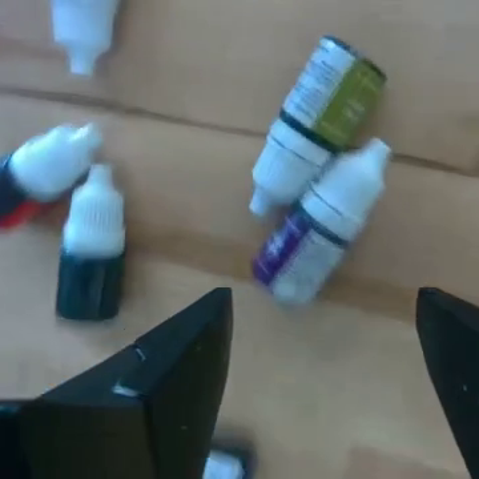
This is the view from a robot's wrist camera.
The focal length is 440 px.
Q: how far ahead of the gripper tips is the dark bottle at column 91, row 250 along its axis
Answer in a sentence.
A: Along the tool axis, the dark bottle at column 91, row 250 sits beyond the tool tip by 2.5 cm.
Q: Distance and direction, both horizontal and vertical, from the gripper's aim to the dark bottle at column 91, row 250? Answer in a sentence.
A: The end effector points straight at the dark bottle at column 91, row 250 after shifting 7.2 cm to the left and 0.7 cm up.
